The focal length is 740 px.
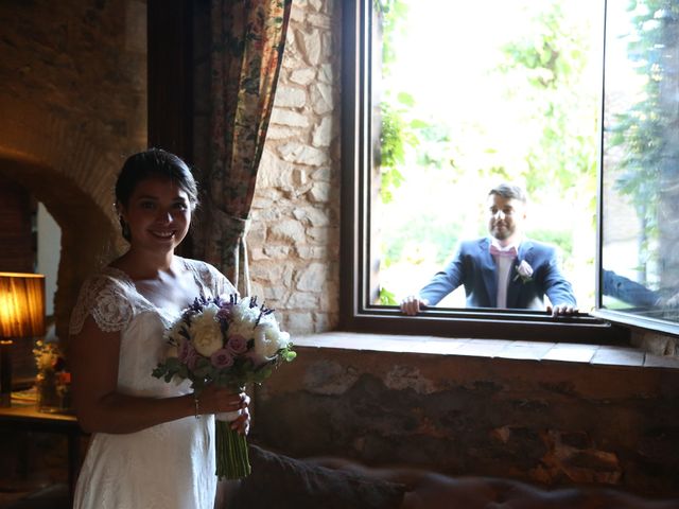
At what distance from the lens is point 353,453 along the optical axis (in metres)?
3.18

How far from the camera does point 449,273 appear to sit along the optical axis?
415 cm

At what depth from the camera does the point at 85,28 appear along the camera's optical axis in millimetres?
5039

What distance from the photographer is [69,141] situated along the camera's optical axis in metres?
4.96

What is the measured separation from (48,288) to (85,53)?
16.8ft

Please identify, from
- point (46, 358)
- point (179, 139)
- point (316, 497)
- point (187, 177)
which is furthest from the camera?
point (46, 358)

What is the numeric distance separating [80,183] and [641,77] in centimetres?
369

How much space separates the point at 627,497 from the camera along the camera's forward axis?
246cm

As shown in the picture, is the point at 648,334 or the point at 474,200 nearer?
the point at 648,334

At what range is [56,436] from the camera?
5.82 metres

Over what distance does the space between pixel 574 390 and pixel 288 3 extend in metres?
1.95

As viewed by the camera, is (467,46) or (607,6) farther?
(467,46)

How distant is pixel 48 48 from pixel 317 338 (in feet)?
9.69

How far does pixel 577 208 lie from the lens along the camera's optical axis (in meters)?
7.99

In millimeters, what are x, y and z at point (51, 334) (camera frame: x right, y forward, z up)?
(-3564, 9156, -991)

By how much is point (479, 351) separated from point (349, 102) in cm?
141

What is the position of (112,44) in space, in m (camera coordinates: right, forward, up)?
(-1.57, 5.12, 1.46)

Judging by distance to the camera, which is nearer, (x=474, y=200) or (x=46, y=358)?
(x=46, y=358)

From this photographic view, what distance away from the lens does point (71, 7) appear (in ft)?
16.4

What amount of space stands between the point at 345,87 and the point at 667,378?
1986 millimetres

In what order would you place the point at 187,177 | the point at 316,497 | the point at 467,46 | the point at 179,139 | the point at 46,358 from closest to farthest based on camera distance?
1. the point at 187,177
2. the point at 316,497
3. the point at 179,139
4. the point at 46,358
5. the point at 467,46

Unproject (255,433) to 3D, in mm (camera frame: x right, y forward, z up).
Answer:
(-381, 3344, -808)

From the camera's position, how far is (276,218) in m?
3.50
